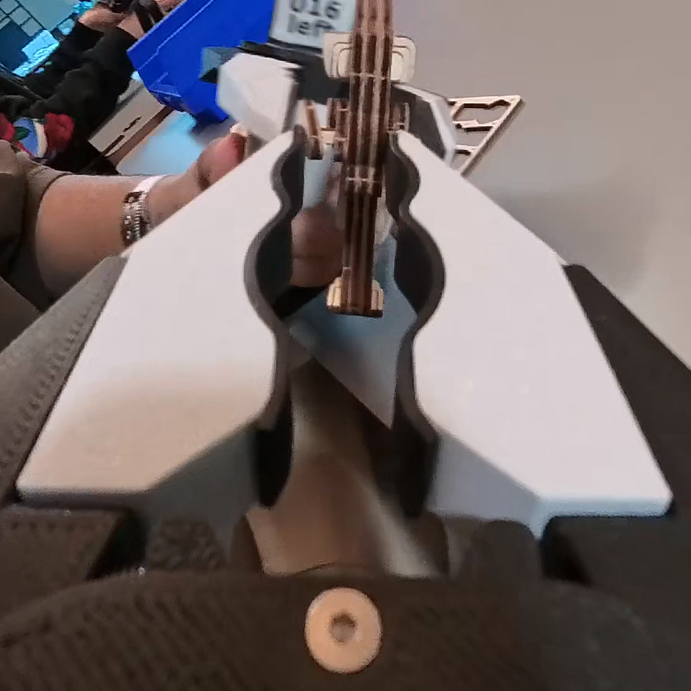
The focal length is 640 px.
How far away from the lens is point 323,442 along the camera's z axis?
10.80 inches

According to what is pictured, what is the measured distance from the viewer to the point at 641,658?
5.6 centimetres

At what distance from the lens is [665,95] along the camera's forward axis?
0.26 meters

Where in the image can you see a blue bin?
[214,31]

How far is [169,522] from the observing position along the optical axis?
67 millimetres

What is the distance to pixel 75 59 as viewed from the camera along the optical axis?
3.785 feet

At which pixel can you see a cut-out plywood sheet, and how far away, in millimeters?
[483, 122], 335 millimeters

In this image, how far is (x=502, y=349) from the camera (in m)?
0.08

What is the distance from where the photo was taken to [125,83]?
1.13 meters

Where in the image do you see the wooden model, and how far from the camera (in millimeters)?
(361, 171), 146 millimeters

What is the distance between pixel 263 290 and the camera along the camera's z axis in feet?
0.33
